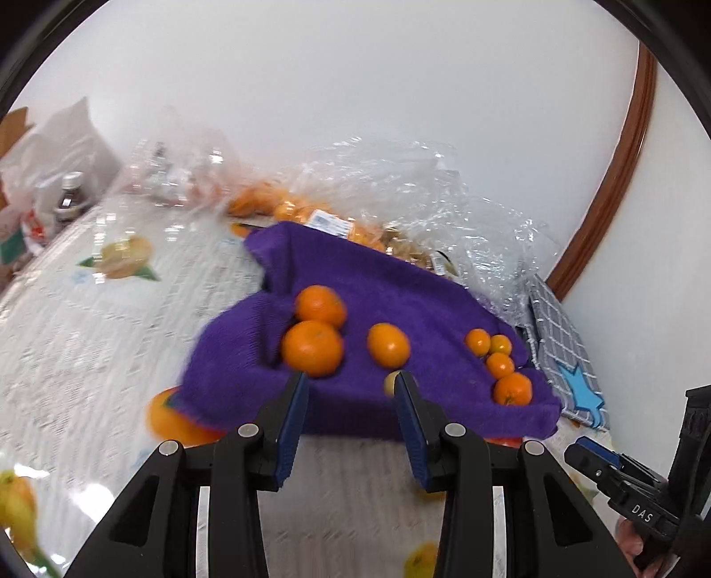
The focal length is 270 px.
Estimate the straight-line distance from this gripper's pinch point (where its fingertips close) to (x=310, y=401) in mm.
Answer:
30

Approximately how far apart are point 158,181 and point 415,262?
0.347 metres

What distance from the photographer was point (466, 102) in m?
0.356

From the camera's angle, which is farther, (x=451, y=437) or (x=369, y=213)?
(x=369, y=213)

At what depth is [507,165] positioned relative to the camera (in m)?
0.438

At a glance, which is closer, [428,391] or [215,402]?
[215,402]

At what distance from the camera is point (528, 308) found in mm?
427

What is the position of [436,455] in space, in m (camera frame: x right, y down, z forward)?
(0.025, 0.043, 0.069)

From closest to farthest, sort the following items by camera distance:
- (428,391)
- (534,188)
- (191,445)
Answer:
(191,445)
(428,391)
(534,188)

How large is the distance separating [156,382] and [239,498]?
124 mm

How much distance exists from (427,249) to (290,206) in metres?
0.209

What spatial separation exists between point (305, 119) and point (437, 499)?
50.2 centimetres

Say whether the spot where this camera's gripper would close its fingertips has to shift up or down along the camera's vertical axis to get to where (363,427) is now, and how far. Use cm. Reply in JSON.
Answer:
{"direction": "down", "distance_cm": 4.0}

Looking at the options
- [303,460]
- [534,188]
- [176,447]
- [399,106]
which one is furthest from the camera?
[534,188]

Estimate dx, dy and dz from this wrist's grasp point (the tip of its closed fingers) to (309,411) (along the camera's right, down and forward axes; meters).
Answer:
(-0.023, 0.024, 0.016)

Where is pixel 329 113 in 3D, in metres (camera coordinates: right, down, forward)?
(-0.036, -0.315, 0.357)

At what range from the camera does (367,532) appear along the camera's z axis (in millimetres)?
117

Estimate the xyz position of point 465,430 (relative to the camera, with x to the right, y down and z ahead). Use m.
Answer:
(0.036, 0.038, 0.074)

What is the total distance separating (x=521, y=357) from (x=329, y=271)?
270 millimetres

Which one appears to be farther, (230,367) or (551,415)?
(551,415)

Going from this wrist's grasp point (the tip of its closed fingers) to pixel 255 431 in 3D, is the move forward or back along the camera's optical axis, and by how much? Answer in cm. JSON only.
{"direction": "back", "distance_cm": 5.7}

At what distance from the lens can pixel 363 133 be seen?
15.21 inches

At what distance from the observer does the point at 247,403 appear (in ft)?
0.437

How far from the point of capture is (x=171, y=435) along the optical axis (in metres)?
0.113

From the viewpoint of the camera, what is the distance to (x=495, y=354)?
28.4 centimetres

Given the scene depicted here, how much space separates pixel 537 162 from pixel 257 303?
2.051ft

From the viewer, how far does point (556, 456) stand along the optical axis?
0.221 meters
